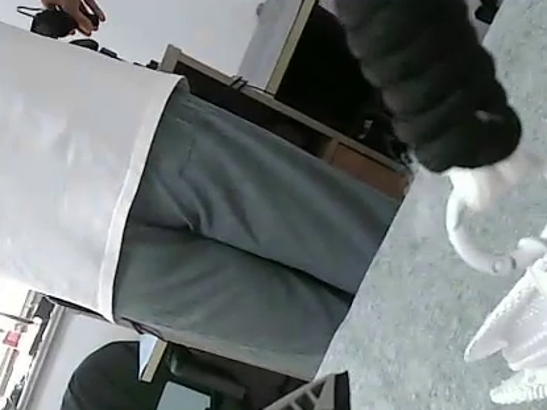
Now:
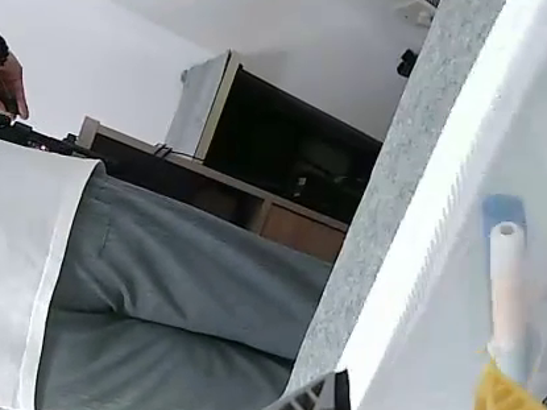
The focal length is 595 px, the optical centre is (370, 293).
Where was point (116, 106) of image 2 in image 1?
[192, 36]
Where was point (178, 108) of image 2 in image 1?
[252, 42]
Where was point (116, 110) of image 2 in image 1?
[192, 40]
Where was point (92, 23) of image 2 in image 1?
out of view
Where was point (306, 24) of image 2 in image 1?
out of view
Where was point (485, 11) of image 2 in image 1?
out of view
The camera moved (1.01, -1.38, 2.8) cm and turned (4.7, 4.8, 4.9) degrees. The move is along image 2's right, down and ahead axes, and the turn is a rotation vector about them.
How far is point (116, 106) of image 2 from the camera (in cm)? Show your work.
Same point in image 1: (192, 36)
Lens distortion: small
Corrected for the turn = (192, 36) rotated by (-4.7, -4.8, -4.9) degrees = (123, 103)
Shift in x = 123 − 116 = 7 px, too small to triangulate
Estimated depth ≈ 186.7 cm
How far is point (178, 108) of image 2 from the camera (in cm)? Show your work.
Same point in image 1: (252, 42)
Lens distortion: small
Corrected for the turn = (252, 42) rotated by (-4.7, -4.8, -4.9) degrees = (185, 106)
Shift in x = 185 − 178 = 7 px, too small to triangulate
Estimated depth ≈ 186.4 cm
